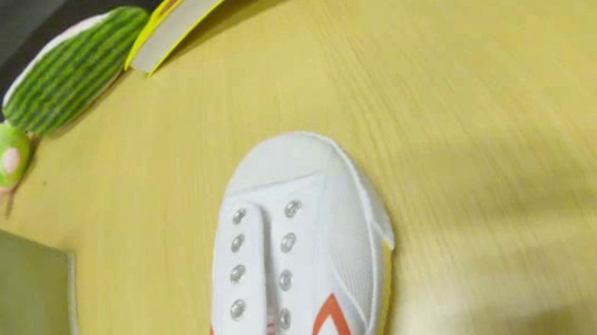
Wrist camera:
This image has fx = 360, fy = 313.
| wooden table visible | yes |
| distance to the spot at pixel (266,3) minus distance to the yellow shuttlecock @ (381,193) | no yellow shuttlecock visible |
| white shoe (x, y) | (296,289) |
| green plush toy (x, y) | (62,84) |
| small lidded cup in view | no |
